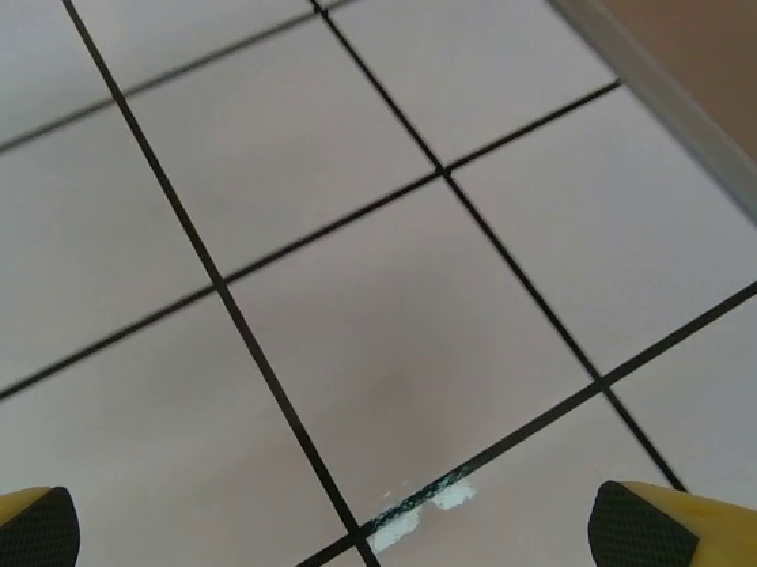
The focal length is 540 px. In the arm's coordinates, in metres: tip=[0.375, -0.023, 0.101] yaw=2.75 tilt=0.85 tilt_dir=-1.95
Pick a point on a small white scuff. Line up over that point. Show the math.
Small white scuff: pixel (451, 495)
Going straight down, the gripper lands at: (337, 525)
Gap right in the image: about 0.038 m
Gap up in the image: about 0.008 m
Image right, in the arm's axes = (cos(yaw), sin(yaw)) = (cos(2.75), sin(2.75)) = (-0.924, 0.382)
Image up, in the arm's axes = (-sin(yaw), cos(yaw)) = (-0.382, -0.924)
Move = gap right * image right + gap up * image up = 0.038 * (-0.924, 0.382) + 0.008 * (-0.382, -0.924) = (-0.038, 0.007) m
Goal = tip + move = (0.375, -0.023) + (-0.038, 0.007) = (0.337, -0.016) m
Length of the move = sqrt((-0.038)^2 + 0.007^2) = 0.039 m
Lined up before the move (within 0.02 m)? 0.039 >= 0.02, so no
